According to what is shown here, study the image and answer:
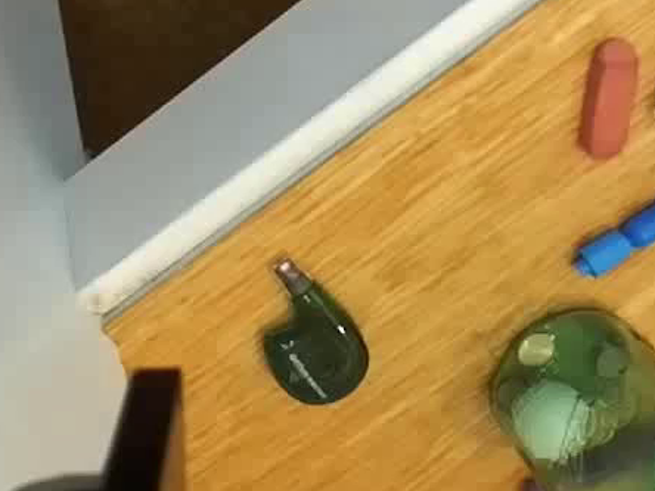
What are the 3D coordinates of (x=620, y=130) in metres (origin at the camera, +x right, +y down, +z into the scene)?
(0.143, -0.056, 0.541)

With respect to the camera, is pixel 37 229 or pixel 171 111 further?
pixel 171 111

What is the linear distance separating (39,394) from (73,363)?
0.052m

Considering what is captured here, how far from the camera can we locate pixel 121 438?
0.133m

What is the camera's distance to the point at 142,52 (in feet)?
3.956

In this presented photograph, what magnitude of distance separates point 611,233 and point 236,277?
0.199 meters

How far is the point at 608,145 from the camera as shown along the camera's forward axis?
543mm

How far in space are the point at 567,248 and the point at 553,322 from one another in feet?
0.142

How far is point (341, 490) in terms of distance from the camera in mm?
620

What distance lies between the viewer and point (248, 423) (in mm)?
579

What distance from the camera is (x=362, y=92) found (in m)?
0.513

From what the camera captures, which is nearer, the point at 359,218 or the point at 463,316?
the point at 359,218

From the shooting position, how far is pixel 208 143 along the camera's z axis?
21.81 inches

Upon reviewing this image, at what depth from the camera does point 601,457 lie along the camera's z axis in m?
0.509

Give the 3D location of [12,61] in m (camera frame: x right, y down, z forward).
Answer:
(-0.213, -0.124, 0.725)

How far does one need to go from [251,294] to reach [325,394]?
6.5 cm

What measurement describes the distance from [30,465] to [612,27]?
1.102ft

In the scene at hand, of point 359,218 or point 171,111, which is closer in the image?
point 359,218

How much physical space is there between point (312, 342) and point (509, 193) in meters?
0.125

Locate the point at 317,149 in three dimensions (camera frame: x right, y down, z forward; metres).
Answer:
(-0.005, -0.046, 0.520)

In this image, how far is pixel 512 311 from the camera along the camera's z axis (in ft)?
1.937
